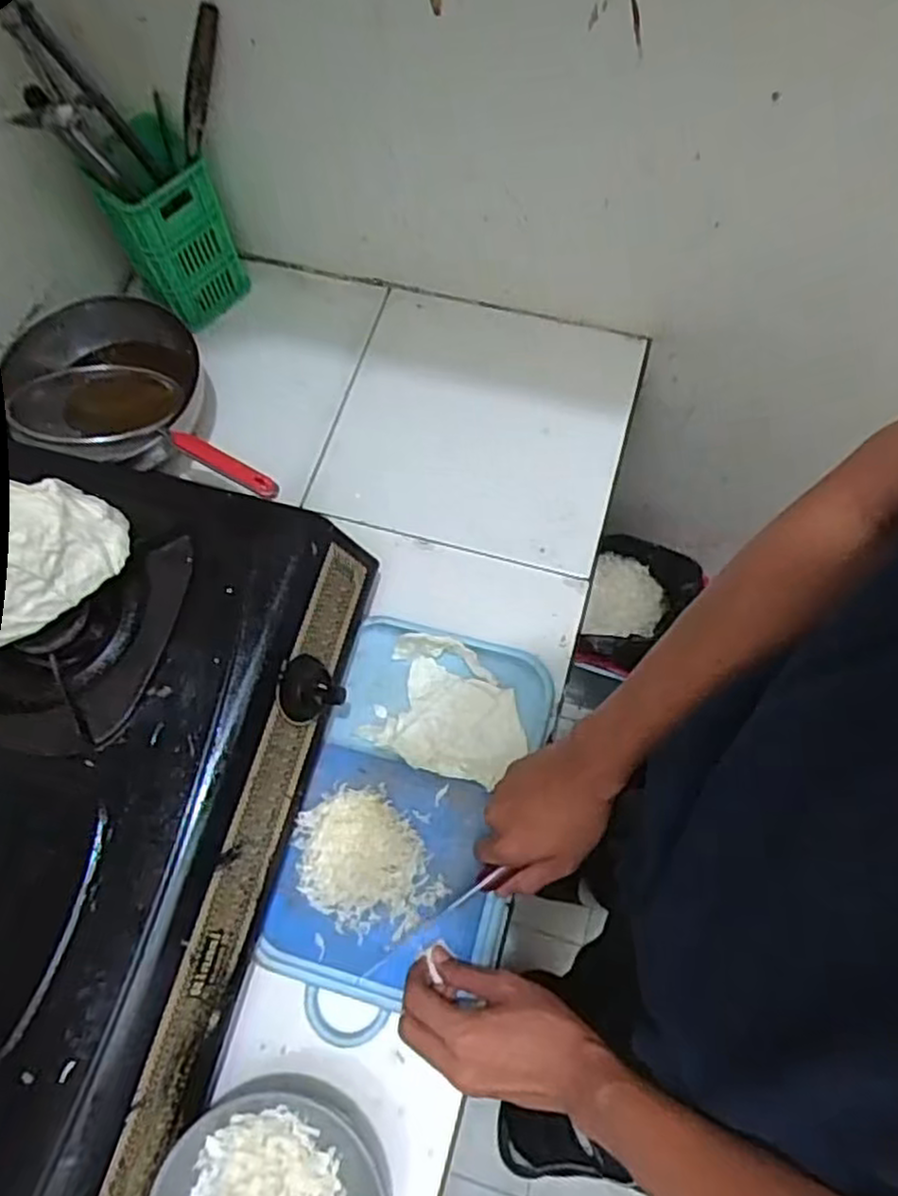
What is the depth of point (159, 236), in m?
0.709
